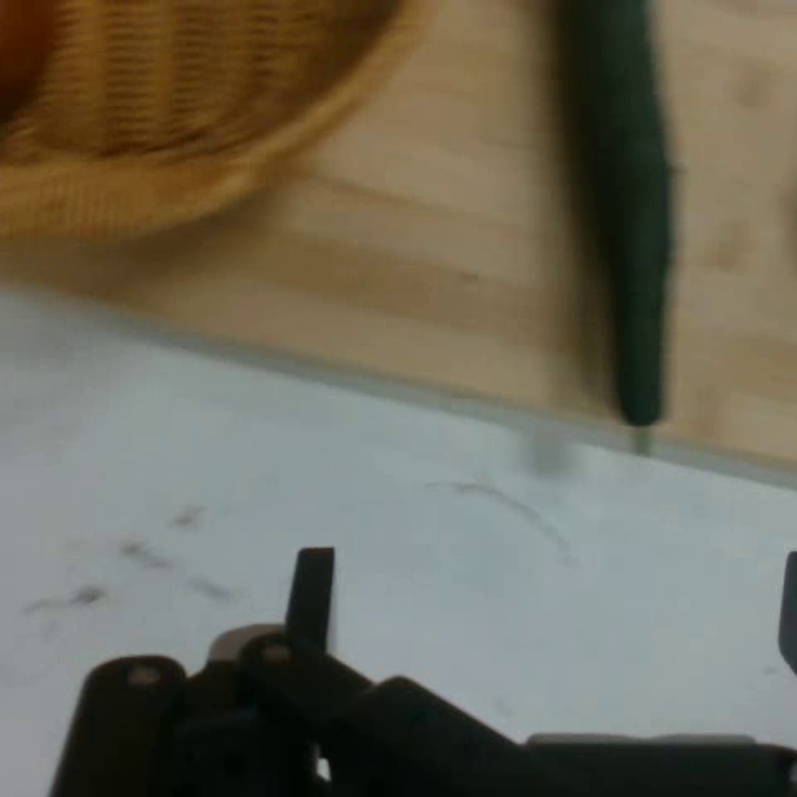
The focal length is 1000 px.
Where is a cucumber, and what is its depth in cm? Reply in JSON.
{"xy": [625, 200], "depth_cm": 37.8}
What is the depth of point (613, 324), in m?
0.382
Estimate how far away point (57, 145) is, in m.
0.367
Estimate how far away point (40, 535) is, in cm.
37.3
